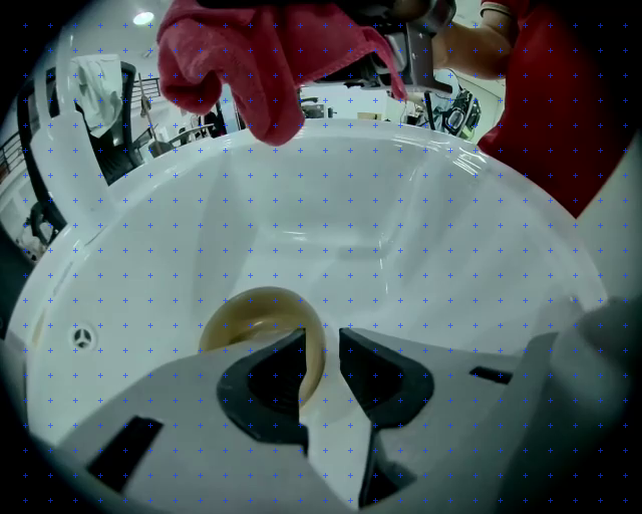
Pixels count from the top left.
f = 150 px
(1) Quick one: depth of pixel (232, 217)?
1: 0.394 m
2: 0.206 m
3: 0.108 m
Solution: 2: 0.206 m
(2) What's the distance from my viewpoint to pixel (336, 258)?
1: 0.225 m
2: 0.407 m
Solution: 1: 0.225 m
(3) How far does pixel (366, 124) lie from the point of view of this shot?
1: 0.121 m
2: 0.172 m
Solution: 2: 0.172 m
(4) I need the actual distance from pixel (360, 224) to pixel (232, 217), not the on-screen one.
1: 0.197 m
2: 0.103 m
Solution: 1: 0.197 m
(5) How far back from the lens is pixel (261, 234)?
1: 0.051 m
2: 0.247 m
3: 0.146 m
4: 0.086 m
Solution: 2: 0.247 m
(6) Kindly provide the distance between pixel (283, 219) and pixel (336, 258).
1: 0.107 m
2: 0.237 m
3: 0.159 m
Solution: 1: 0.107 m
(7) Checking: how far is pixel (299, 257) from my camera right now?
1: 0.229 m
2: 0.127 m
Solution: 1: 0.229 m
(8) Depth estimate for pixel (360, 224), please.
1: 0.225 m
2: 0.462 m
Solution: 1: 0.225 m
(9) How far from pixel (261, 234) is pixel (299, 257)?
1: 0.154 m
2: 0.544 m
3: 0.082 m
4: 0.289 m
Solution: 3: 0.082 m
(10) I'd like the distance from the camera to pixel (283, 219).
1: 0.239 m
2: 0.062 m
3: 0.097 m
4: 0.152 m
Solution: 1: 0.239 m
